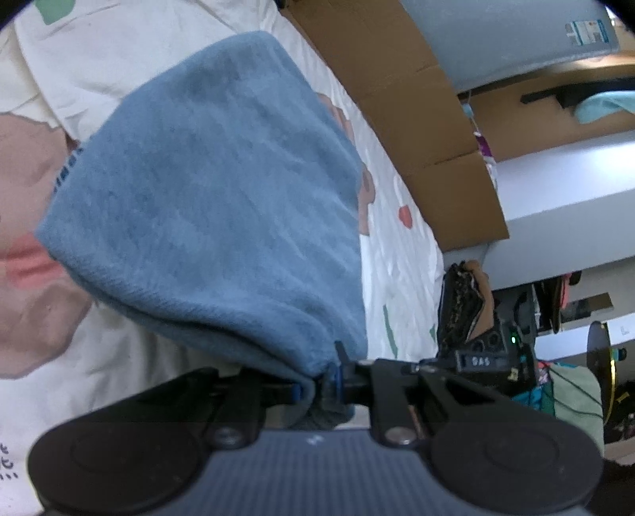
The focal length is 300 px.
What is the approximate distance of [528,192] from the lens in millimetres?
644

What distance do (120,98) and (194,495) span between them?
24.0 centimetres

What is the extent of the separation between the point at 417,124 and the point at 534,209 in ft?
1.24

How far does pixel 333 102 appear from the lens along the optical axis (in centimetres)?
43.9

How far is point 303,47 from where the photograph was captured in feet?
1.33

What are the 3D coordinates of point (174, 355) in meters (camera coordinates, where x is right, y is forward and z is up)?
(-0.089, 0.165, -0.051)

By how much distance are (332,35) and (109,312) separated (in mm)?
674

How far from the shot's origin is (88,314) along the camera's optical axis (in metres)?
0.13

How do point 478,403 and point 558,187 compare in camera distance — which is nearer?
point 478,403

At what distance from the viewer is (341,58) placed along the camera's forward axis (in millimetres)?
524

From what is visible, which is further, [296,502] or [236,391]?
[236,391]

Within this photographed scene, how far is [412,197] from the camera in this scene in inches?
26.43

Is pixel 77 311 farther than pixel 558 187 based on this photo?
No

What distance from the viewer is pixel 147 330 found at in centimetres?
15.5

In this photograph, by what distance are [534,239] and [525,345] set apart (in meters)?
0.53

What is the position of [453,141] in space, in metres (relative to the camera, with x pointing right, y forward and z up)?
(0.305, 0.553, 0.293)

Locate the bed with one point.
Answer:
(397,254)

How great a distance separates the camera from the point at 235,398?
0.245ft

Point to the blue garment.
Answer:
(214, 190)
